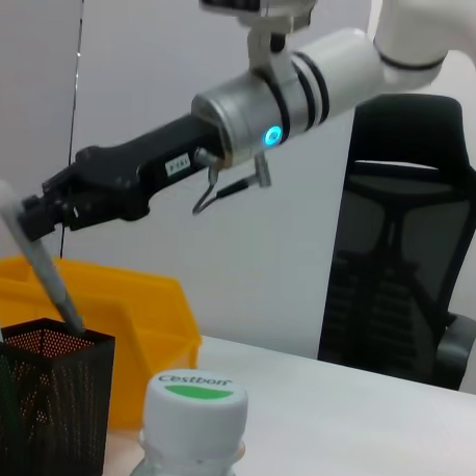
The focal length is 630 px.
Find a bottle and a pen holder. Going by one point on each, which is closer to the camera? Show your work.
Bottle: pixel (194, 415), depth ~ 18.0 cm
Pen holder: pixel (43, 381), depth ~ 41.8 cm
Depths: 18.0 < 41.8
Answer: bottle
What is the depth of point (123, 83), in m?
0.929
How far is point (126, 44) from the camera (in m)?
0.921
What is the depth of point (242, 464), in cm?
53.3
